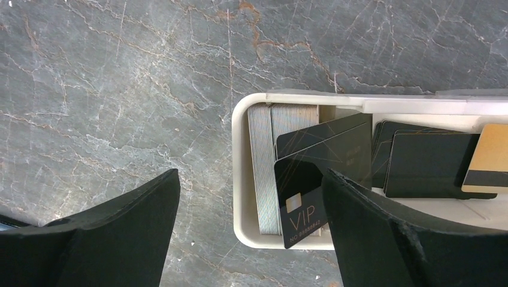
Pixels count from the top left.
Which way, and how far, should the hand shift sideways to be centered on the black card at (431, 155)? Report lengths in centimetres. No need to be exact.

Right: 14 centimetres

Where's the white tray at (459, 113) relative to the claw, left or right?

Right

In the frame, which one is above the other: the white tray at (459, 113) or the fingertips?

The white tray at (459, 113)

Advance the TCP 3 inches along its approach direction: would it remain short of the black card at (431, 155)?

Nope

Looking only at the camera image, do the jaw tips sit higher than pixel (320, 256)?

Yep

